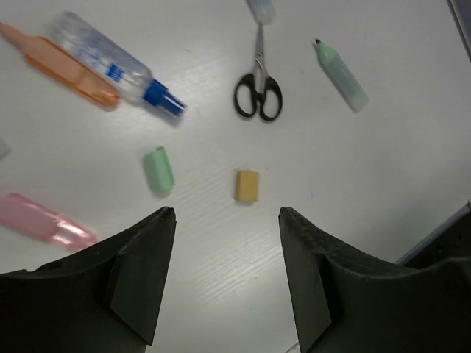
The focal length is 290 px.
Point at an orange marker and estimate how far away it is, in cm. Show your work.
Location: (66, 62)
Opposite edges: (50, 77), (66, 52)
Size in the image = √((66 - 50)² + (77 - 52)²) = 30 px
Actual size ≈ 2.8 cm
Distance = focal length · actual size / size in the image = 290 · 2.8 / 30 = 27.1 cm
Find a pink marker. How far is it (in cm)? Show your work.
Location: (44, 220)
Opposite edges: (39, 239), (52, 210)
Size in the image = √((52 - 39)² + (239 - 210)²) = 32 px
Actual size ≈ 2.7 cm
Distance = focal length · actual size / size in the image = 290 · 2.7 / 32 = 24.5 cm
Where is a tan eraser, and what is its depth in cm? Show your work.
Location: (247, 186)
Opposite edges: (246, 201), (248, 170)
Size in the image = √((248 - 246)² + (201 - 170)²) = 31 px
Actual size ≈ 3.2 cm
Distance = focal length · actual size / size in the image = 290 · 3.2 / 31 = 29.9 cm
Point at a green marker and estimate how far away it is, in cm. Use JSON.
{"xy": [340, 66], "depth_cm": 35.9}
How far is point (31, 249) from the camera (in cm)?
25.2
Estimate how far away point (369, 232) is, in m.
0.373
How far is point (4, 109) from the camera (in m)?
0.251
